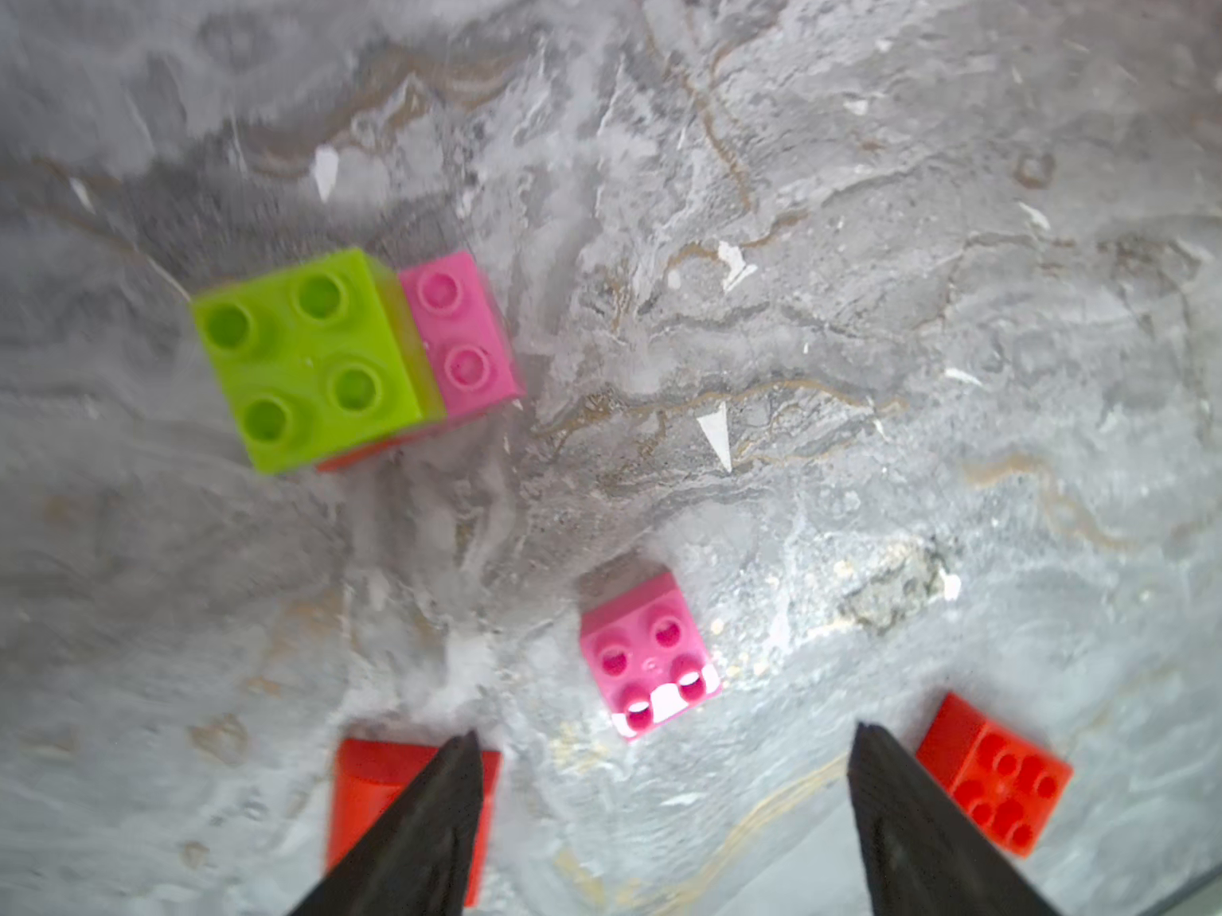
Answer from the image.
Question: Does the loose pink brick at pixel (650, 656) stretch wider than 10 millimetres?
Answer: yes

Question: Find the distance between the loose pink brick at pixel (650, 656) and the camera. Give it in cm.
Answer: about 14.8 centimetres

